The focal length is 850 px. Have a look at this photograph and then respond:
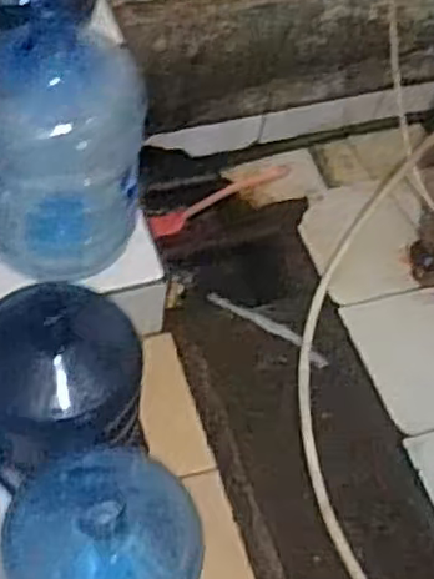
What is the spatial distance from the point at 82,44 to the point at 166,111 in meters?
0.62

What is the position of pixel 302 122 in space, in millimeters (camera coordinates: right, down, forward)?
(189, -376, 1939)

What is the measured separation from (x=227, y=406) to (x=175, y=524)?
1.543ft

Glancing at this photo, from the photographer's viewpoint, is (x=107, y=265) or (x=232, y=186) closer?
(x=107, y=265)

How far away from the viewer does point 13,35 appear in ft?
3.89

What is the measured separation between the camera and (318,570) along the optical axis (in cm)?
146.1

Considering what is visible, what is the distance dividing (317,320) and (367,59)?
592mm

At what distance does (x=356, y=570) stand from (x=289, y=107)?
0.97 m

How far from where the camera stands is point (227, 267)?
1835 millimetres

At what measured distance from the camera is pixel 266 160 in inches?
75.96

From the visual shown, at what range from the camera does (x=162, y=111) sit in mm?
1801

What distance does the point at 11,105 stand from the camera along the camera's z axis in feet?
4.05

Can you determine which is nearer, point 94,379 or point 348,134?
point 94,379

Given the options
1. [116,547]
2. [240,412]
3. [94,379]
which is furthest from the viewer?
[240,412]

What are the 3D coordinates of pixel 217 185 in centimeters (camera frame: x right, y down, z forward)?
(-0.1, -24.1, 196.4)

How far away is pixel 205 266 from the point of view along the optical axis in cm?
185.6

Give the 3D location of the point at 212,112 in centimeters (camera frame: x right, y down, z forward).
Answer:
(-1.2, -38.3, 184.2)

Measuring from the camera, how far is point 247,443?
1.55 meters

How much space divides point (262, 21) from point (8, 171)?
25.88 inches

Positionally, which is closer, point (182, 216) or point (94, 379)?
point (94, 379)

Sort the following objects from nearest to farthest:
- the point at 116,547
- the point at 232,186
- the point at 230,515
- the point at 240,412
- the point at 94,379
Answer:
the point at 116,547 → the point at 94,379 → the point at 230,515 → the point at 240,412 → the point at 232,186

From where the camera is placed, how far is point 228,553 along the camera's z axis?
1.37m

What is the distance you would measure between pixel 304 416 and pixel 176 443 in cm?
26.2
